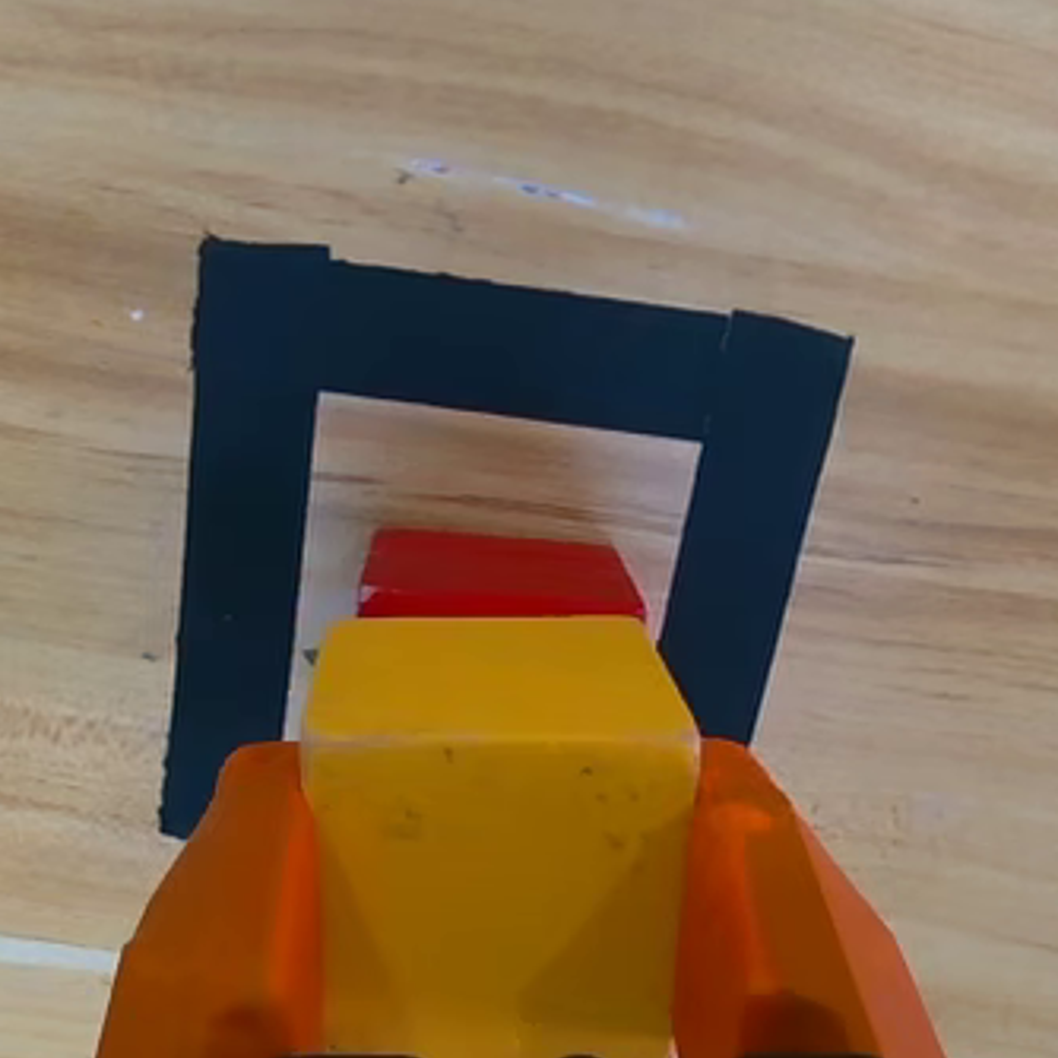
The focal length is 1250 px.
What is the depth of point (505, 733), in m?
0.126
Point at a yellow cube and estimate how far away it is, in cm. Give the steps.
Location: (498, 771)
Edges: (321, 845), (682, 845)
Apparent span = 682 − 321 = 361 px
True span ≈ 3.8 cm
Distance from the camera = focal length × true span ÷ apparent span = 1250 × 3.8 ÷ 361 = 13.2 cm
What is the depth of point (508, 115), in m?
0.184
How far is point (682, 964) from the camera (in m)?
0.132
